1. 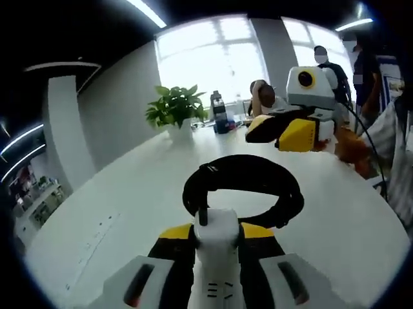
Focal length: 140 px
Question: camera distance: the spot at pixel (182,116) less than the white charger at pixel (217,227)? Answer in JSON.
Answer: {"estimate": false}

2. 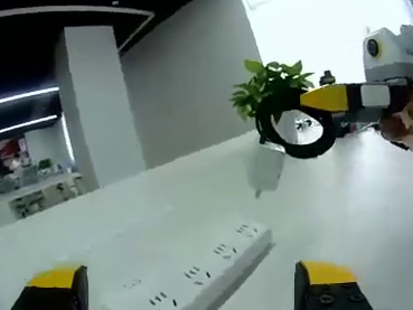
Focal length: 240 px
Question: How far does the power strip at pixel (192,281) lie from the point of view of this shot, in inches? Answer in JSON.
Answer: {"estimate_in": 7.9}

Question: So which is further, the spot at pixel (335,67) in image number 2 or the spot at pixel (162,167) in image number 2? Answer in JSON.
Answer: {"estimate": "spot at pixel (335,67) in image number 2"}

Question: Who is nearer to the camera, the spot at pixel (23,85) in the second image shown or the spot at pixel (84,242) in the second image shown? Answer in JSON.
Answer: {"estimate": "spot at pixel (84,242) in the second image shown"}

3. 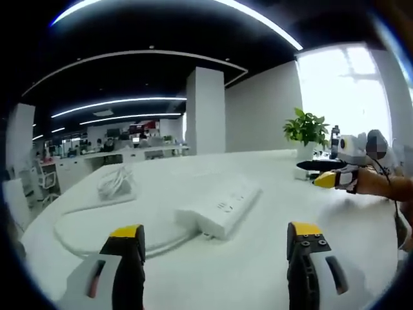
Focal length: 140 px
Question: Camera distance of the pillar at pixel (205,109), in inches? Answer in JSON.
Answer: {"estimate_in": 116.6}

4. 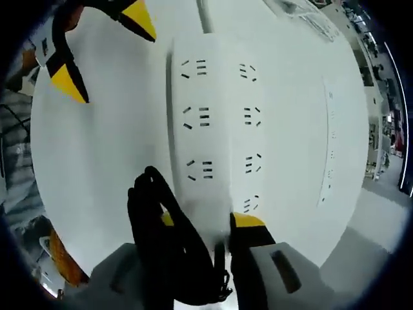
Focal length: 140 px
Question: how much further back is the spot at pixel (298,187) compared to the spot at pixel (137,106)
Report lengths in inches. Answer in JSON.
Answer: {"estimate_in": 2.7}

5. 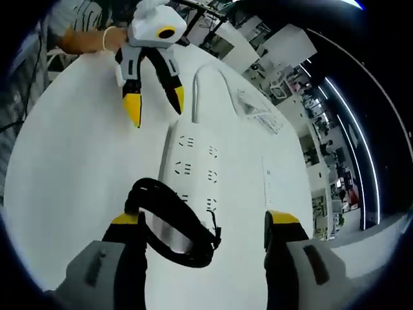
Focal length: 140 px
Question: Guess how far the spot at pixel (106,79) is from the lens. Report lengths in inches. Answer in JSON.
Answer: {"estimate_in": 7.5}

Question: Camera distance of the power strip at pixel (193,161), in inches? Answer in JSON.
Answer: {"estimate_in": 8.3}

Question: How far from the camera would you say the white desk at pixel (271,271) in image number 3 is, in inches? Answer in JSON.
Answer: {"estimate_in": 3.9}

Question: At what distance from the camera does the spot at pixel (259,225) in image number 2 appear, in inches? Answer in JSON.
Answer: {"estimate_in": 11.1}

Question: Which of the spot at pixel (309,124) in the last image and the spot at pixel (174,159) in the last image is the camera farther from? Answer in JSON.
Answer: {"estimate": "spot at pixel (309,124) in the last image"}

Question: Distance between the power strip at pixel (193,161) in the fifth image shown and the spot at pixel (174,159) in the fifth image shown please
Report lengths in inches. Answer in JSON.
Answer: {"estimate_in": 1.2}

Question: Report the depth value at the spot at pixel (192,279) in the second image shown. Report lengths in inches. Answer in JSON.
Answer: {"estimate_in": 8.0}

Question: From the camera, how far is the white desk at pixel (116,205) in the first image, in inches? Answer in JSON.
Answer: {"estimate_in": 11.3}

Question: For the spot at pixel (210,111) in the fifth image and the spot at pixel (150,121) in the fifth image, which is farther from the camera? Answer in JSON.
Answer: {"estimate": "spot at pixel (210,111) in the fifth image"}

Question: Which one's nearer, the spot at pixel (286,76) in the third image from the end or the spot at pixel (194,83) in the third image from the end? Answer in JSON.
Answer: {"estimate": "spot at pixel (286,76) in the third image from the end"}

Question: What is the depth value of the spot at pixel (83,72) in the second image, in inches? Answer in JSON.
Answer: {"estimate_in": 102.6}

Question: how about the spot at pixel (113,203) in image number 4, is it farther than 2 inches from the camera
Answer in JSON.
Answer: {"estimate": true}

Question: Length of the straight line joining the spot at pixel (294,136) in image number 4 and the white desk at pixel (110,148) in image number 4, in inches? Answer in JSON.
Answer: {"estimate_in": 10.1}

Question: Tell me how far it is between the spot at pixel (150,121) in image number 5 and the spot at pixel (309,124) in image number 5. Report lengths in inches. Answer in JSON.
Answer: {"estimate_in": 115.2}

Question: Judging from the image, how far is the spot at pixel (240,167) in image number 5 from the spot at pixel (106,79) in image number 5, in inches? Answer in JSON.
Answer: {"estimate_in": 14.4}

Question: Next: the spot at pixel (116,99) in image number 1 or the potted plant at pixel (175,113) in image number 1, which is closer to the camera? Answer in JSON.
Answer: {"estimate": "potted plant at pixel (175,113) in image number 1"}

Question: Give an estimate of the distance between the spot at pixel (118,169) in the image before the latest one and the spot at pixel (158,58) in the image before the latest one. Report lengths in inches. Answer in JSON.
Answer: {"estimate_in": 5.5}

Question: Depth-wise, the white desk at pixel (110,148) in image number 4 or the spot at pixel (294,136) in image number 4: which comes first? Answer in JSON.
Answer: {"estimate": "white desk at pixel (110,148) in image number 4"}

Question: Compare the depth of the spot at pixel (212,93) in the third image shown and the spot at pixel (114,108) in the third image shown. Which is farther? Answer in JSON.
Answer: {"estimate": "spot at pixel (114,108) in the third image shown"}

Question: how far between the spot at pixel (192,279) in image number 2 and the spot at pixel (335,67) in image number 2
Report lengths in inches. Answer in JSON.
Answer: {"estimate_in": 92.3}

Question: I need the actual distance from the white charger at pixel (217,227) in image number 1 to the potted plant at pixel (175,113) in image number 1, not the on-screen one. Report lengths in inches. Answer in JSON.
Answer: {"estimate_in": 27.0}

